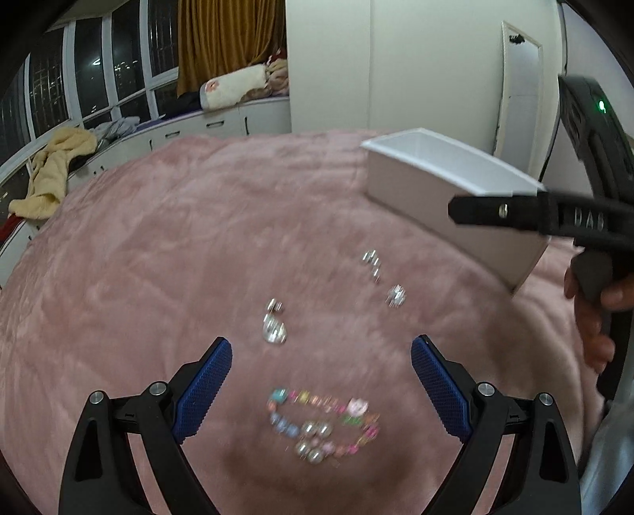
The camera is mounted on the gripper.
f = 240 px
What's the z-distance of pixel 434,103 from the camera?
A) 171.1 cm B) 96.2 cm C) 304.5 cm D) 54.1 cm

B

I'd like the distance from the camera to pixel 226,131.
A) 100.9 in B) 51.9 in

B

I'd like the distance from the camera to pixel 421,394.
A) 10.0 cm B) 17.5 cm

B

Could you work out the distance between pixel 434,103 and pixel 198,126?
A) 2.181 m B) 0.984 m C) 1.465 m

C

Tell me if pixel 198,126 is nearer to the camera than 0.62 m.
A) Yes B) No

B

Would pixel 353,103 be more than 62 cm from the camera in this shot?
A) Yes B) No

A

